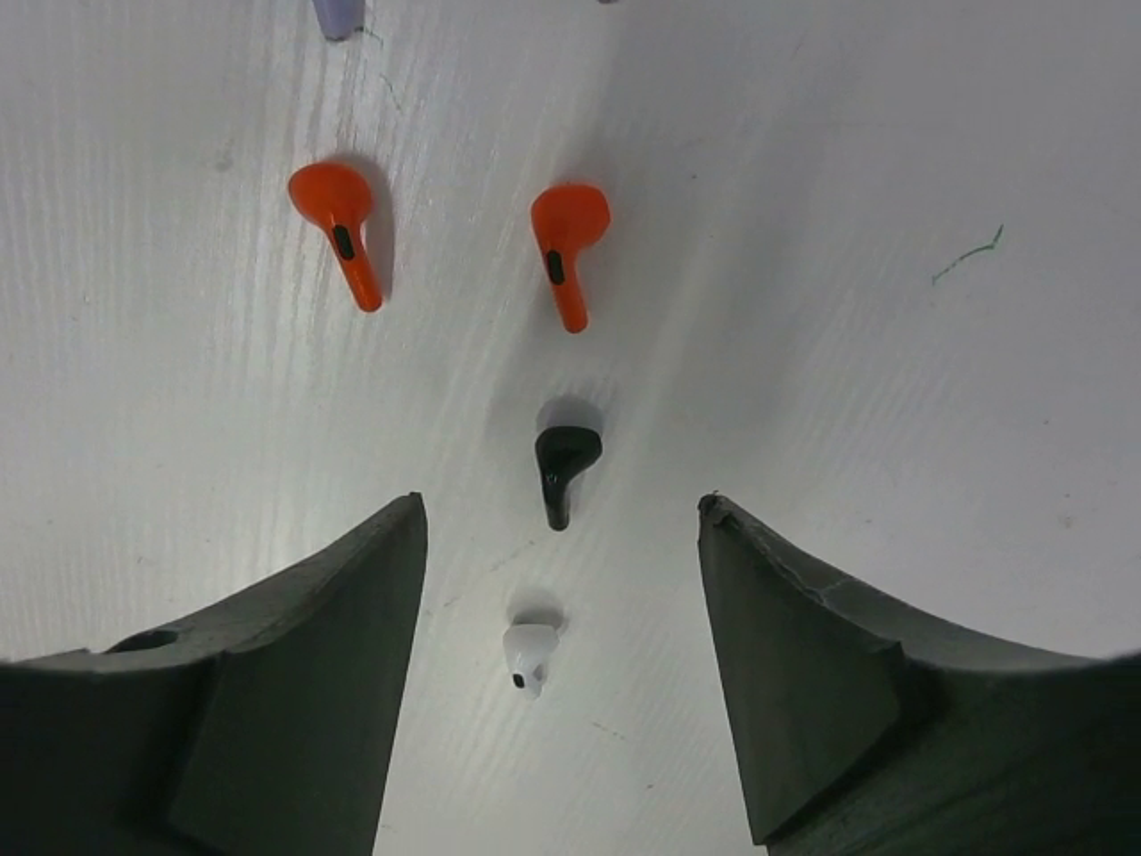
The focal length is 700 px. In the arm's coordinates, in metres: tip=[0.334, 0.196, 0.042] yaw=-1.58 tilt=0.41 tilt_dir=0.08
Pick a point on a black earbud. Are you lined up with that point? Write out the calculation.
Black earbud: at (567, 450)
Going straight down, the gripper lands at: (566, 455)
Error right in the picture: about 0.000 m
Error up in the picture: about 0.001 m
Picture right, in the arm's axes = (cos(yaw), sin(yaw)) = (cos(-1.58), sin(-1.58)) = (-0.009, -1.000)
Picture up, in the arm's axes = (-sin(yaw), cos(yaw)) = (1.000, -0.009)
Move = error right * picture right + error up * picture up = 0.000 * (-0.009, -1.000) + 0.001 * (1.000, -0.009) = (0.001, 0.000) m
Target = tip + move = (0.334, 0.196) + (0.001, 0.000) = (0.335, 0.196) m
Distance to move = sqrt(0.001^2 + 0.000^2) = 0.001 m
Lined up (within 0.02 m)? 0.001 < 0.02, so yes
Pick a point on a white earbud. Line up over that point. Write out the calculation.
White earbud: at (528, 642)
Going straight down, the gripper lands at: (566, 455)
Error right in the picture: about -0.011 m
Error up in the picture: about -0.066 m
Picture right, in the arm's axes = (cos(yaw), sin(yaw)) = (cos(-1.58), sin(-1.58)) = (-0.009, -1.000)
Picture up, in the arm's axes = (-sin(yaw), cos(yaw)) = (1.000, -0.009)
Move = error right * picture right + error up * picture up = -0.011 * (-0.009, -1.000) + (-0.066) * (1.000, -0.009) = (-0.066, 0.012) m
Target = tip + move = (0.334, 0.196) + (-0.066, 0.012) = (0.268, 0.208) m
Distance to move = sqrt((-0.066)^2 + 0.012^2) = 0.067 m
Lined up before moving (within 0.02 m)? 0.067 >= 0.02, so no
